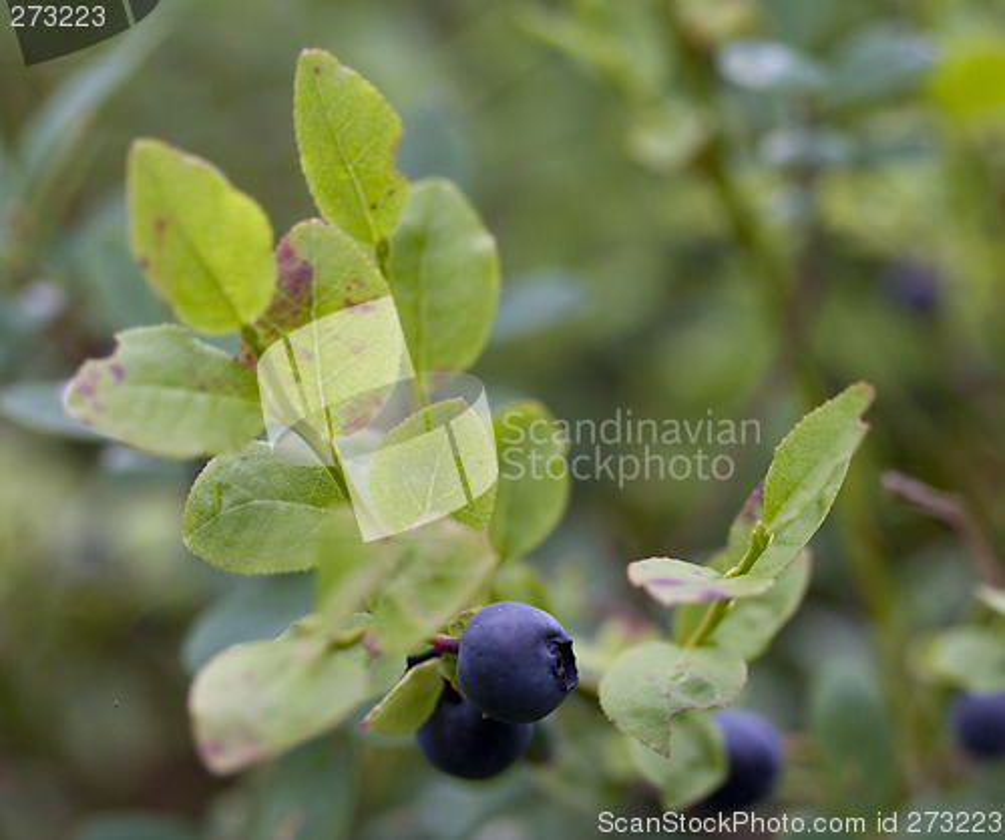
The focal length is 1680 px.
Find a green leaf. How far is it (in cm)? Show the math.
Position in the image: (278, 696)
Endpoints: (193, 728), (398, 658)
Apparent size = √((398 - 193)² + (728 - 658)²) = 217 px
Real size ≈ 1.2 cm
Depth = focal length · real size / apparent size = 1680 · 1.2 / 217 = 9.3 cm
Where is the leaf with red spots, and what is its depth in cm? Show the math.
Position in the image: (167, 394)
Endpoints: (71, 382), (260, 408)
Apparent size = √((260 - 71)² + (408 - 382)²) = 191 px
Real size ≈ 1.2 cm
Depth = focal length · real size / apparent size = 1680 · 1.2 / 191 = 10.6 cm
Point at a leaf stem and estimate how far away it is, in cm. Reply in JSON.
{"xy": [728, 603], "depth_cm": 11.5}
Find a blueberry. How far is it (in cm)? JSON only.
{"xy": [515, 662], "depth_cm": 9.8}
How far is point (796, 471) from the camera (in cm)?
10.0
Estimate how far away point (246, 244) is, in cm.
10.3
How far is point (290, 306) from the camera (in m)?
0.105
